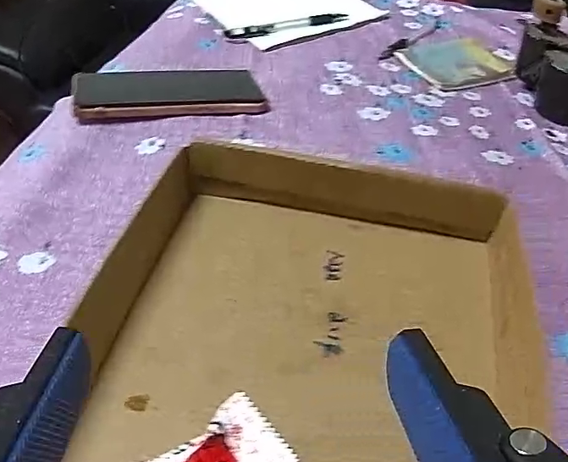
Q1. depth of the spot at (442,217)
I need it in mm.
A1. around 308 millimeters

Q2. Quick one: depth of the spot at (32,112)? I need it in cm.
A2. around 114.3 centimeters

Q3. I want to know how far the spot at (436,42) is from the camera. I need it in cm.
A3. around 53.0 centimeters

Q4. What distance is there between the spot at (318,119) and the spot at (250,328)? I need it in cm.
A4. around 21.2 centimeters

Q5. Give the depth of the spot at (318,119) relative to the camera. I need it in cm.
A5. around 41.3 centimeters

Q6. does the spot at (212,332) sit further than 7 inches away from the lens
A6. yes

